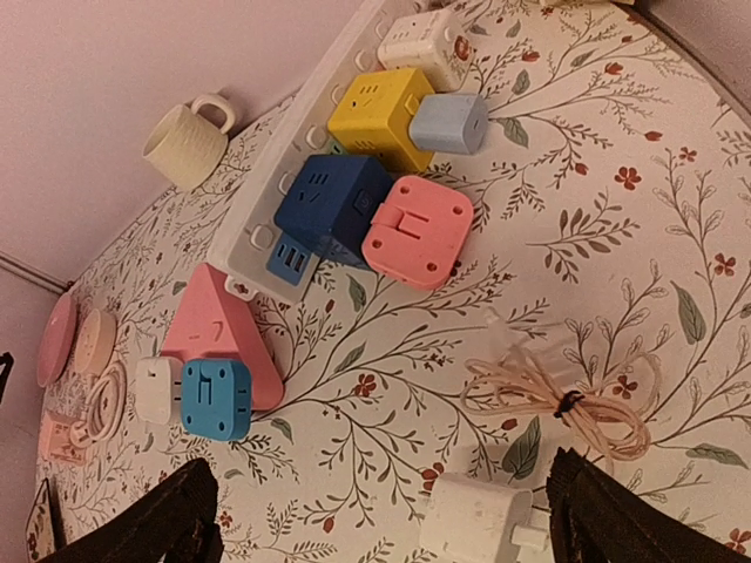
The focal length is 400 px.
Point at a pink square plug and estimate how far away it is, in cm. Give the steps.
Position in the image: (417, 230)
Edge pixels: (375, 214), (461, 249)
Size in the image = sqrt((461 - 375)**2 + (249 - 214)**2) = 93 px
True size ~ 5.7 cm
Distance = focal length * true size / size in the image = 400 * 5.7 / 93 = 24.5 cm
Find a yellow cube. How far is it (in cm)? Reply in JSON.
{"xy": [376, 112], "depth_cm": 25.5}
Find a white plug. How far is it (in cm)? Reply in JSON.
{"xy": [417, 35], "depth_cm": 27.6}
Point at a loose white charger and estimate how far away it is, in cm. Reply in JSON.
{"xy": [475, 521], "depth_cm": 14.9}
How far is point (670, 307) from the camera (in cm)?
16.7
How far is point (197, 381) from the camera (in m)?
0.26
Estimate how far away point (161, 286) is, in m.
0.45
